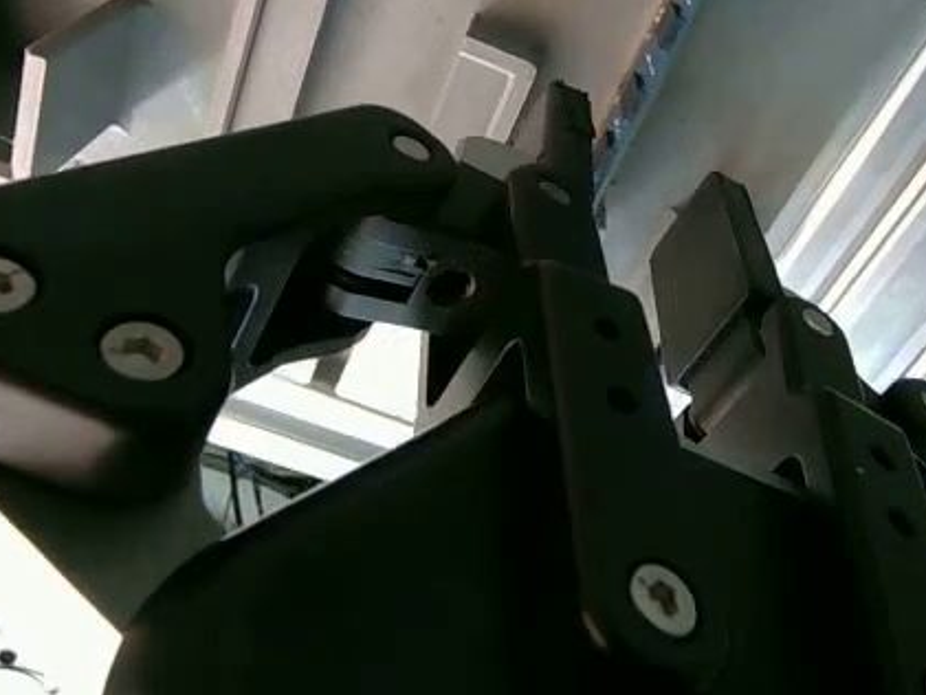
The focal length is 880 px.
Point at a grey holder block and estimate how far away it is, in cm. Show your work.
Position in the image: (280, 5)
Endpoints: (230, 33), (312, 59)
Size in the image = √((312 − 230)² + (59 − 33)²) = 86 px
Actual size ≈ 1.8 cm
Depth = focal length × actual size ÷ size in the image = 880 × 1.8 ÷ 86 = 18.4 cm
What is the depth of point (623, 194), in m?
0.221
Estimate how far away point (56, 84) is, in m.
0.171
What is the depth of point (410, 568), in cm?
6.7
